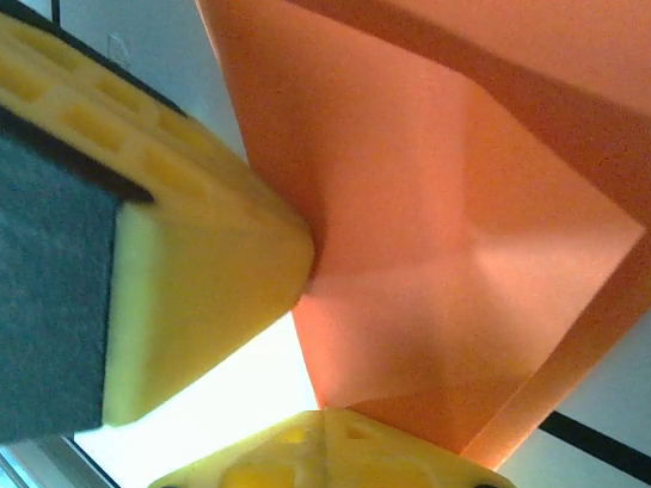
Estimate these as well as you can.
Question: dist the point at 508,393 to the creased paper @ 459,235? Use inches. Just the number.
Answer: 1.0

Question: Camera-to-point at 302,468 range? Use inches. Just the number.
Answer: 2.7

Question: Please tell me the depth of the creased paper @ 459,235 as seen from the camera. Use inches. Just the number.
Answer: 2.7

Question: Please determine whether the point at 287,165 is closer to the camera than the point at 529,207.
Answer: No

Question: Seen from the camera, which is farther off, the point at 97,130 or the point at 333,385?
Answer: point at 333,385

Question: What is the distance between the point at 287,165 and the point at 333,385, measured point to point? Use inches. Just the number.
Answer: 1.6

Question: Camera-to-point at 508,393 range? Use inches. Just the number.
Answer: 2.7

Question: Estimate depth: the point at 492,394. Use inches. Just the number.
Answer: 2.8

